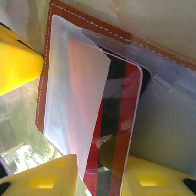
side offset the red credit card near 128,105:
0.012 metres right
